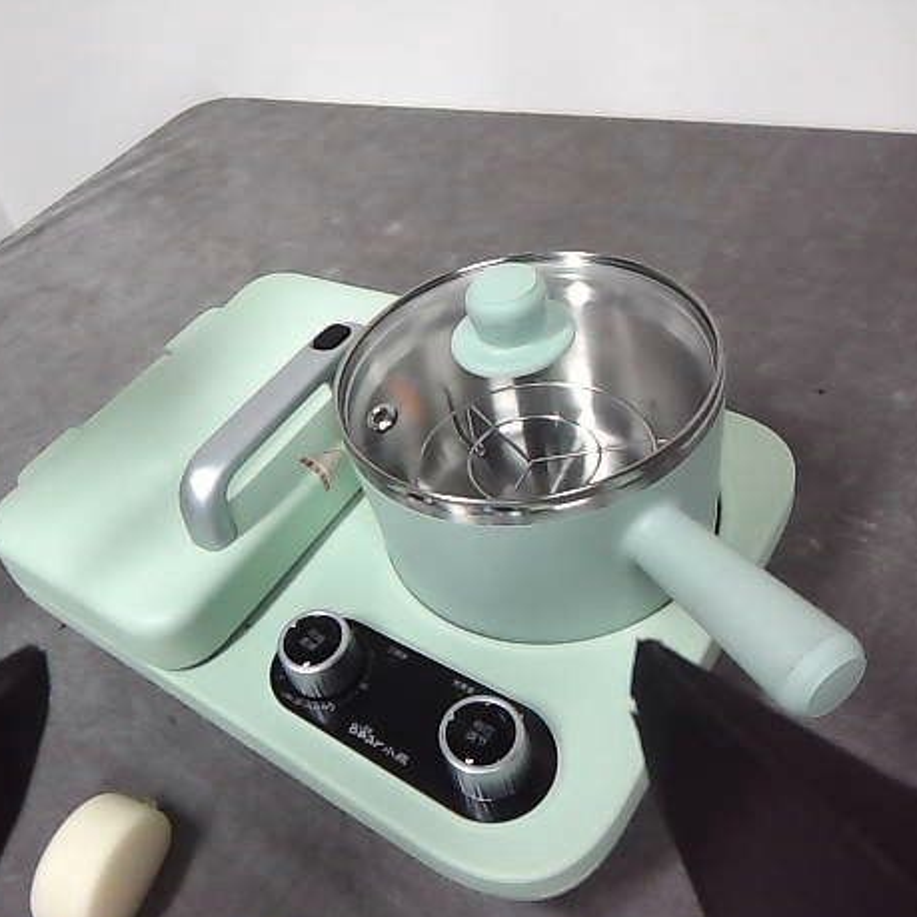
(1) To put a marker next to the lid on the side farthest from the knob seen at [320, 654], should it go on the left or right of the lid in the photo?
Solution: right
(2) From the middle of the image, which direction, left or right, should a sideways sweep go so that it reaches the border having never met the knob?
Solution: right
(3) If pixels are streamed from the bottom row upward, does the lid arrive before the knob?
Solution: no
